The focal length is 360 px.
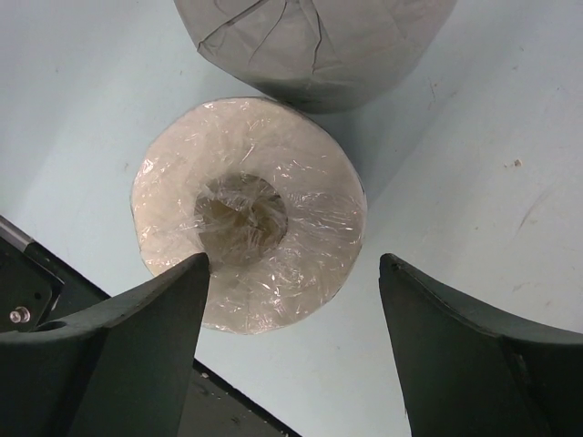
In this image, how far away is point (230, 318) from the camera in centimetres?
15.4

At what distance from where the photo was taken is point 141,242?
15.5cm

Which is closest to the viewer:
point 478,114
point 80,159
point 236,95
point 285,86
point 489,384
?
point 489,384

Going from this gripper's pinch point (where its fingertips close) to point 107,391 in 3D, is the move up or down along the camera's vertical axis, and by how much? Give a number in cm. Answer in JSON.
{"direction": "down", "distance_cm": 1.8}

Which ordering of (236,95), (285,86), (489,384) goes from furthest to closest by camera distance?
(236,95), (285,86), (489,384)

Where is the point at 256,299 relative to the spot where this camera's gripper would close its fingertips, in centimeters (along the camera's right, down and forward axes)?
(-1.5, 1.6, 0.2)

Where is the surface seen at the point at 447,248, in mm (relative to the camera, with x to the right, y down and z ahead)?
(100, 18, 234)

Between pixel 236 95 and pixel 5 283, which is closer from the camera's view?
pixel 236 95

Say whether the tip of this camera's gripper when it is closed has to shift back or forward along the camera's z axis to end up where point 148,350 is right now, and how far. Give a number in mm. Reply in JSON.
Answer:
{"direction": "back", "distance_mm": 59}

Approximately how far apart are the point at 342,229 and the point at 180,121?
8.0cm

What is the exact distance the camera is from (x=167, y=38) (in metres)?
0.244

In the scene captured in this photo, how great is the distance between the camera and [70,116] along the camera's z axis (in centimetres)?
26.5

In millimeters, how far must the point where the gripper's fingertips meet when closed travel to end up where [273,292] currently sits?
15

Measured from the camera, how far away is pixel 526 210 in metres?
0.222

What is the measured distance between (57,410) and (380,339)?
0.724 ft

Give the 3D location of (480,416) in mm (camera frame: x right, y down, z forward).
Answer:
(37, 39, 70)

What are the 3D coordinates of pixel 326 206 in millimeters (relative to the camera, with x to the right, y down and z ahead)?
(12, -6, 142)

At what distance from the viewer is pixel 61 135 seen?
0.268 meters

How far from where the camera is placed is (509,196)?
223 millimetres

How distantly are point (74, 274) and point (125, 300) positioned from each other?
23.3 centimetres

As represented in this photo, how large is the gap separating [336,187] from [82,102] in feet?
0.738

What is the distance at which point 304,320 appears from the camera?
10.15 inches

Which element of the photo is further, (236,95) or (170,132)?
(236,95)

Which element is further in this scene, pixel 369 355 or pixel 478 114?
pixel 369 355

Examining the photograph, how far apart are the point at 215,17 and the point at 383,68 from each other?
6.1 cm

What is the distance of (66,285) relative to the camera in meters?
0.284

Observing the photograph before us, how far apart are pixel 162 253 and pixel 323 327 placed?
0.469ft
